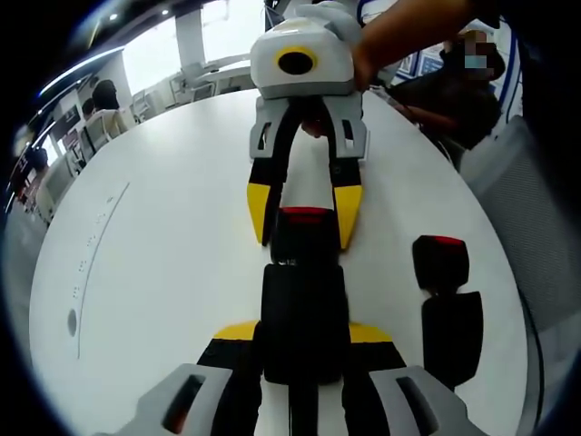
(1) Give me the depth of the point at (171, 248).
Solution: 6.1 inches
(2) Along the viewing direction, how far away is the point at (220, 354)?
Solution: 2.7 inches
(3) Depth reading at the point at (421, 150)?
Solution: 10.0 inches
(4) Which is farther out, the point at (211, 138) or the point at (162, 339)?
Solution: The point at (211, 138)
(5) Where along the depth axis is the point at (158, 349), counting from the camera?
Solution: 4.0 inches
